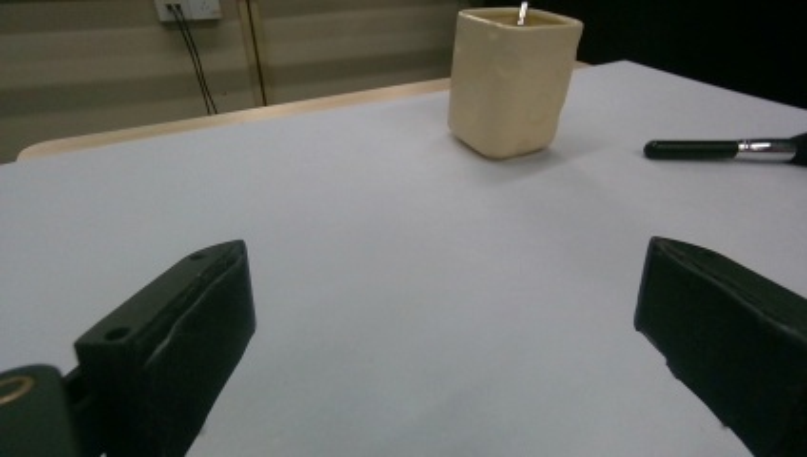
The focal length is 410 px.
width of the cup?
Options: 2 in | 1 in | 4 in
4 in
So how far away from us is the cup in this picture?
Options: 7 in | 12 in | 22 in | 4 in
12 in
